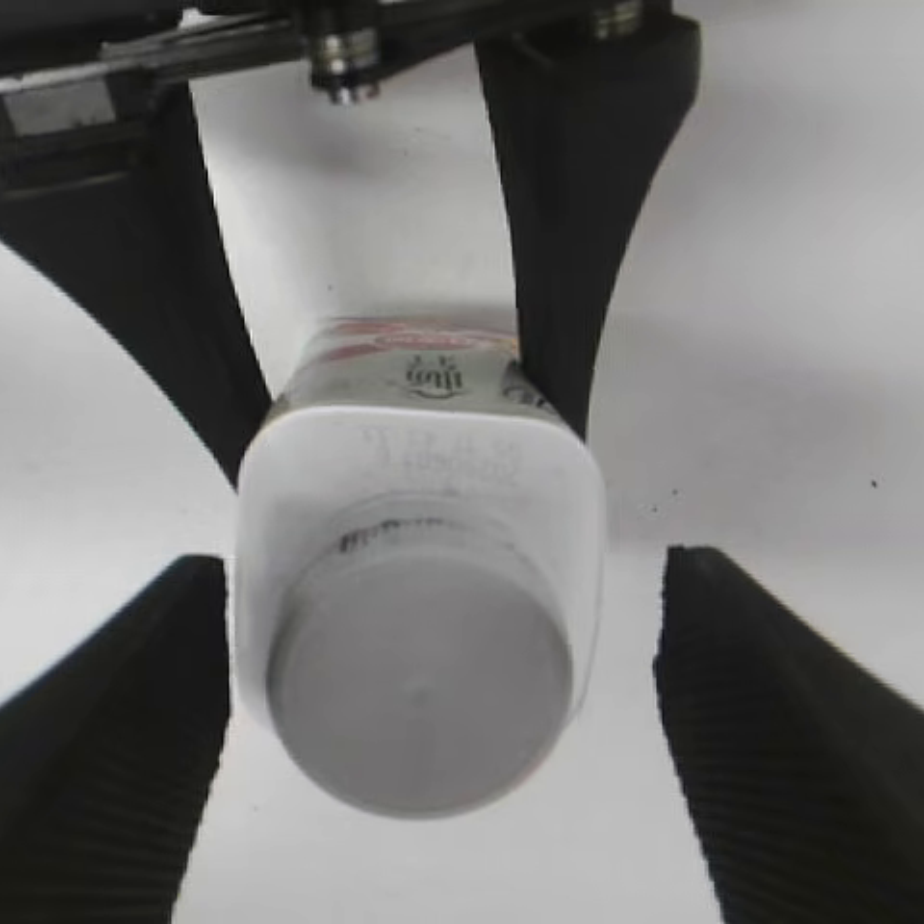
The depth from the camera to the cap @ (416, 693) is 11.4 centimeters.
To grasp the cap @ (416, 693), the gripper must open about 3.6 centimeters.
